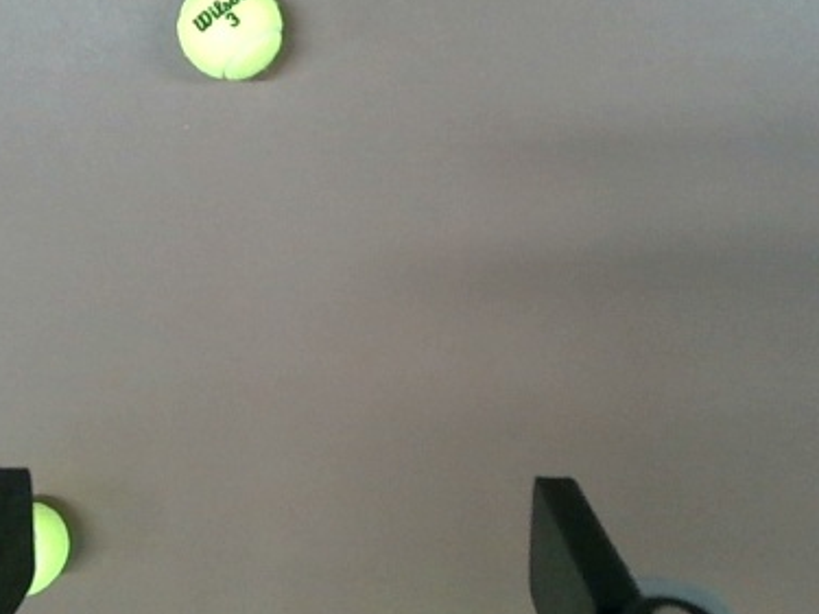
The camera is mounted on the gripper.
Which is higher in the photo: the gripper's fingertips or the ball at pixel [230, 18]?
The ball at pixel [230, 18]
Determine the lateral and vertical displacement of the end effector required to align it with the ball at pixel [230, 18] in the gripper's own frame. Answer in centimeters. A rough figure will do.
6 centimeters to the left, 15 centimeters up
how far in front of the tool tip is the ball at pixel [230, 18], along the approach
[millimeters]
About 386 millimeters
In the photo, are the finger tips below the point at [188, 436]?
Yes
